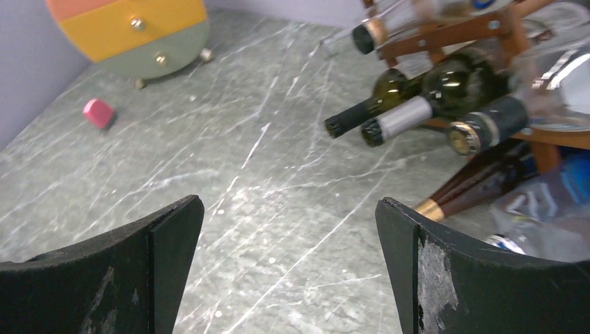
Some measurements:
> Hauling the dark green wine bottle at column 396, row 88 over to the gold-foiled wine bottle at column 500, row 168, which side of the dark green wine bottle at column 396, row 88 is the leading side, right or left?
right
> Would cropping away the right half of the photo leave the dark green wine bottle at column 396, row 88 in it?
no
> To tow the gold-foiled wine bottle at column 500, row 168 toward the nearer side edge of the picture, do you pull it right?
yes
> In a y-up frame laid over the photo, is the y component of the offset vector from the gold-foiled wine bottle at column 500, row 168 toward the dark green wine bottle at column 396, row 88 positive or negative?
positive
